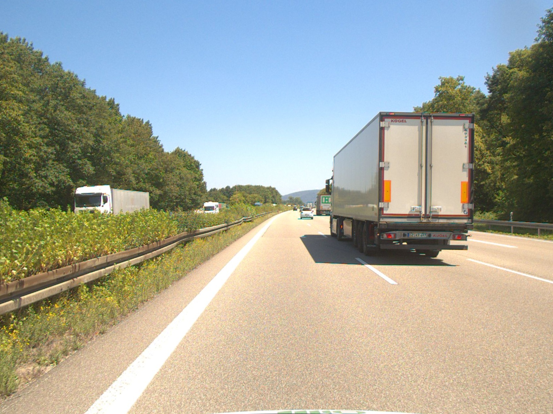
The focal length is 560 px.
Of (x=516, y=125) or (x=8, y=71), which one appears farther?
(x=8, y=71)

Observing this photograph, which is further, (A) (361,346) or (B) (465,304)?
(B) (465,304)

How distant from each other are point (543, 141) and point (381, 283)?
3780cm

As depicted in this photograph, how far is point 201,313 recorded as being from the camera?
807 centimetres

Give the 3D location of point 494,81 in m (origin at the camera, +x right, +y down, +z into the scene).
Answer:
(29.78, -16.46, 75.54)

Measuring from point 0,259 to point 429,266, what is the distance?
1152cm

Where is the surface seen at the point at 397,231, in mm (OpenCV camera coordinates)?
(3109, 597, 14232)

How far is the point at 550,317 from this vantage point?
786 cm

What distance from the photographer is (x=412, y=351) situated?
596cm

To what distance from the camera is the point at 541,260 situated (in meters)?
16.7

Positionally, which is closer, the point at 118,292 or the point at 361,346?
the point at 361,346

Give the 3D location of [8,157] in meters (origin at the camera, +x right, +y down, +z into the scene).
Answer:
(-26.99, -4.77, 56.89)

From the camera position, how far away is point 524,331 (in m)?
6.94

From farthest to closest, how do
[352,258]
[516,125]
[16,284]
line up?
[516,125], [352,258], [16,284]

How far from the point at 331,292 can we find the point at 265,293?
1177mm

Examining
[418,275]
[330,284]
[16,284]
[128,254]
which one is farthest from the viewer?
[418,275]

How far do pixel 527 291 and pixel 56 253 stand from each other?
8232 mm

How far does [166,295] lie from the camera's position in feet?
32.1

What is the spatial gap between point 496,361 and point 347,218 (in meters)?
19.4

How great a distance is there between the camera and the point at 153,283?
9965 mm

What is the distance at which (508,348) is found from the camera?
6103mm

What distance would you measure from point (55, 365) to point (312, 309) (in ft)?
13.0

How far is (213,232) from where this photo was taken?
890 inches
